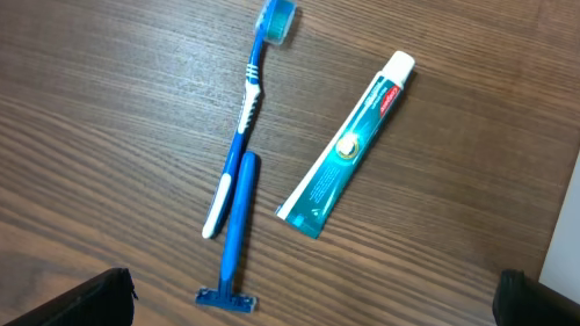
> Is the camera more than 10 centimeters away from the spot at pixel (568, 254)?
Yes.
> How much distance lies between the spot at pixel (432, 183) and the spot at pixel (487, 171), point to point?
Just about 4.1 centimeters.
> Measure the spot at pixel (563, 208) to the spot at pixel (220, 138), straight line.
Roughly 24.9 centimeters in a straight line.
> Let me check the distance from the spot at pixel (441, 70) to the spot at pixel (399, 301).
Straight line: 16.9 centimeters.
> Looking at this photo, what's the depth of the spot at pixel (441, 70)?
Its depth is about 26.6 centimeters.
> Check whether the distance from the camera to the spot at pixel (487, 171) exceeds 40 centimeters.
No.
